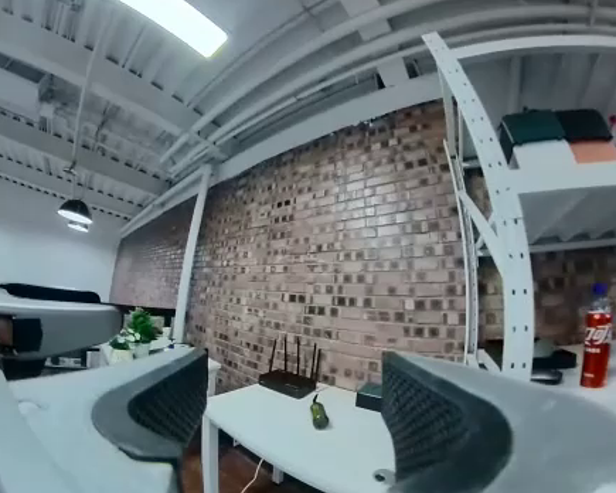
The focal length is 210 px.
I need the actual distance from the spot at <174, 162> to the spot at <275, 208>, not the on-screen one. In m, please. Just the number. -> 1.79
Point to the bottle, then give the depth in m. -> <319, 414>, 0.62 m
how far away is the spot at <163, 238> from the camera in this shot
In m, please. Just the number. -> 2.72
